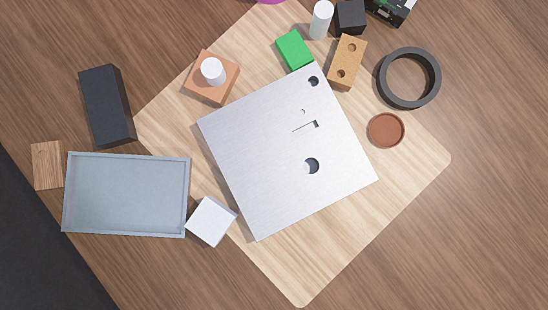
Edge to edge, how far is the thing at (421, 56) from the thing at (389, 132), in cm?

1.1 cm

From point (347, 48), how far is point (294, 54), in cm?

8.4 cm

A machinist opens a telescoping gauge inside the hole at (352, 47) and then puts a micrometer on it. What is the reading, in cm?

1.4 cm

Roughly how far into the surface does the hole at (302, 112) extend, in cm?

0.4 cm

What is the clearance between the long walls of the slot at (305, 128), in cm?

1.1 cm

